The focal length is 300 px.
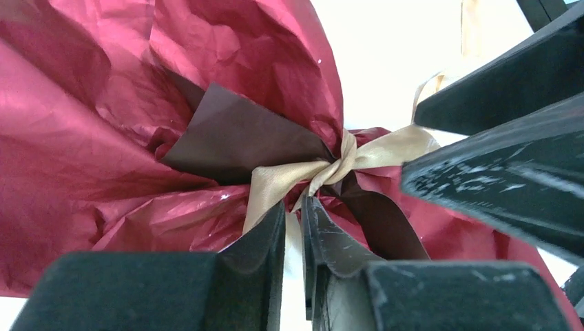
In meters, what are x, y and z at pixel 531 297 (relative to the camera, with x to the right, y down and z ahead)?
(0.025, 0.014, 0.031)

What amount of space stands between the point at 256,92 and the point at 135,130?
0.208ft

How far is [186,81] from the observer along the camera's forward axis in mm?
150

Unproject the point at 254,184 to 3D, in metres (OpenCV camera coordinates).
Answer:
(-0.020, 0.009, 0.139)

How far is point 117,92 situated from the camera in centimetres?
14.5

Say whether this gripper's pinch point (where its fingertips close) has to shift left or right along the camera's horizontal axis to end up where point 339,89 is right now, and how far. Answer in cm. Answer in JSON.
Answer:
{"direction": "right", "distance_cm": 2.0}

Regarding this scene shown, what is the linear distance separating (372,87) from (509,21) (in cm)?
23.5

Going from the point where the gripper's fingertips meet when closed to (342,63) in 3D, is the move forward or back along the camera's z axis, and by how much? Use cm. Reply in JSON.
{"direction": "forward", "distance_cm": 11.4}

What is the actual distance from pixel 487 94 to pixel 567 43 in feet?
0.10

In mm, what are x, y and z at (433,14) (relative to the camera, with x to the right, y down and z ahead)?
(147, -163, 318)

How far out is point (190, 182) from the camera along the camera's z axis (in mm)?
148

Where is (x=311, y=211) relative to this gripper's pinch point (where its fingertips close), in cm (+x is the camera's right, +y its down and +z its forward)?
(0.6, 0.0, -2.4)

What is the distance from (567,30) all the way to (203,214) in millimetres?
169

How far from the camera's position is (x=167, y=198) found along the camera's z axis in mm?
137

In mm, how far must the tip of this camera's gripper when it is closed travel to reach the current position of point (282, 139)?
34

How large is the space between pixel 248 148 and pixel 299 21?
61 mm

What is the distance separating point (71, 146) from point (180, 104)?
0.05m

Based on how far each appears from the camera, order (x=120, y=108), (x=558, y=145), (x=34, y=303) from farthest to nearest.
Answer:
(x=120, y=108) > (x=558, y=145) > (x=34, y=303)

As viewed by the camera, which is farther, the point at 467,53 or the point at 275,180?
the point at 467,53

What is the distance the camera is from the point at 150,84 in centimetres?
15.1

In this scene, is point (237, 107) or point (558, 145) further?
point (237, 107)

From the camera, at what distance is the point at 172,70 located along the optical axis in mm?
149

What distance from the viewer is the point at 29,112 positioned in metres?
0.11

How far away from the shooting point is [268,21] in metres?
0.13

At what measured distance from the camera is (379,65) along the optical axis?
0.28m

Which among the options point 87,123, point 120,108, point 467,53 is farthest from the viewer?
point 467,53

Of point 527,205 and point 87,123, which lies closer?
point 527,205
